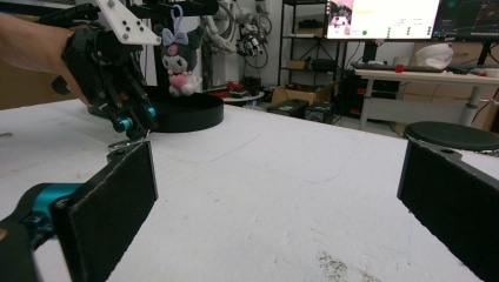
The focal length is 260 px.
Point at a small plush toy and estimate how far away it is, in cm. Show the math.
Position in the image: (180, 42)
Opposite edges: (177, 18), (193, 91)
Size in the image = sqrt((193 - 177)^2 + (91 - 18)^2) = 75 px
Actual size: about 12.8 cm
Depth = focal length * actual size / size in the image = 260 * 12.8 / 75 = 44.4 cm
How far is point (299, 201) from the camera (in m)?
0.227
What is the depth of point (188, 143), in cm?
34.9
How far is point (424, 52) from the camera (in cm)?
143.4
